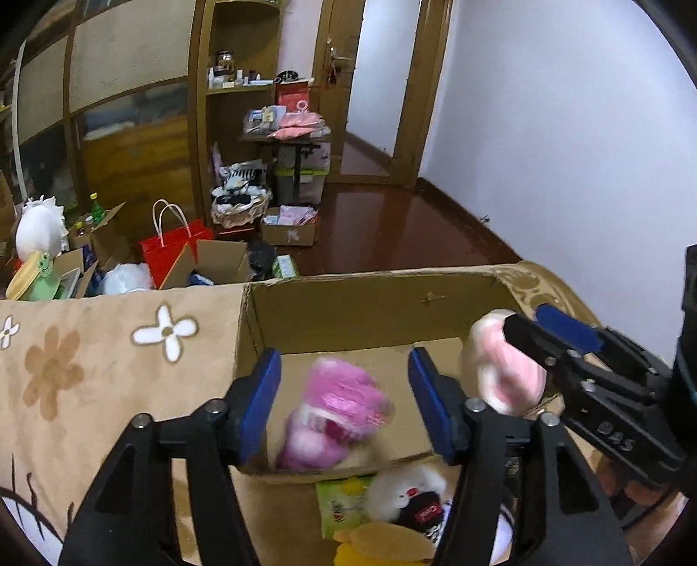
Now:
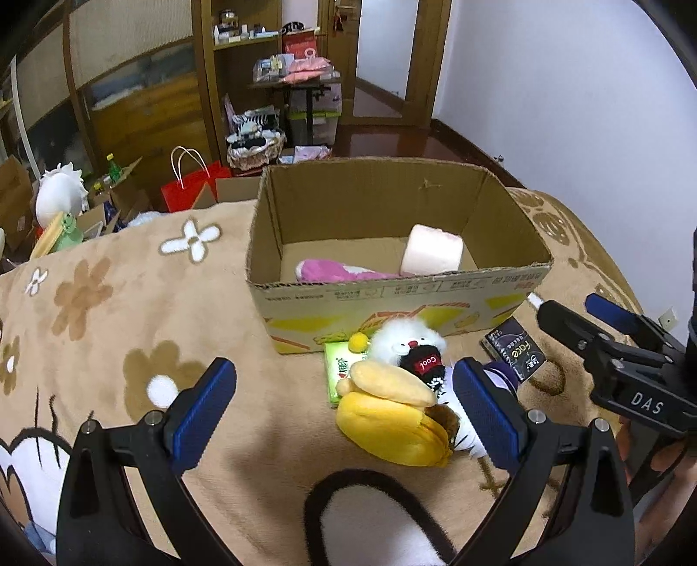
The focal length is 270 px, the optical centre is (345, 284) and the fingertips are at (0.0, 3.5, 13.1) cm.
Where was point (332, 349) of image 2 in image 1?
[323, 487]
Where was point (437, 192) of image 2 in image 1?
[439, 302]
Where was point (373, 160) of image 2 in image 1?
[371, 276]
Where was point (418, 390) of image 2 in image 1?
[419, 551]
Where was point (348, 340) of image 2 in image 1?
[341, 481]
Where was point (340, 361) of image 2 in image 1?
[334, 503]
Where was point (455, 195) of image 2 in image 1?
[458, 303]
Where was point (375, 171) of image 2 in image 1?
[372, 287]
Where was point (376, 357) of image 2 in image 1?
[374, 513]
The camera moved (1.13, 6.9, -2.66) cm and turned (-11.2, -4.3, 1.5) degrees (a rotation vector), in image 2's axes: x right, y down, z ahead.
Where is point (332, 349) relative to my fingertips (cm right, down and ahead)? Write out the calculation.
In image 1: (323, 487)
Lens distortion: too large to triangulate
Depth ≈ 21.4 cm
Right of the camera = (x - centre x) * depth / focal length = (332 - 345) * 21.4 / 270 = -1.0 cm
Down from the camera = (y - centre y) * depth / focal length = (349 - 284) * 21.4 / 270 = 5.2 cm
From the fingertips = (right, down, depth) - fingertips = (-1.0, 5.2, 21.4) - (0.0, 3.5, 13.1) = (-1.0, 1.7, 8.3) cm
Between the fingers? no
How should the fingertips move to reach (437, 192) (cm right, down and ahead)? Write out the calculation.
In image 1: (439, 302)
Lens distortion: too large to triangulate
Depth ≈ 27.6 cm
Right of the camera ≈ 10.3 cm
Down from the camera ≈ -10.3 cm
From the fingertips = (right, down, depth) - fingertips = (10.3, -10.3, 27.6) - (0.0, 3.5, 13.1) = (10.3, -13.8, 14.5) cm
Between the fingers? no
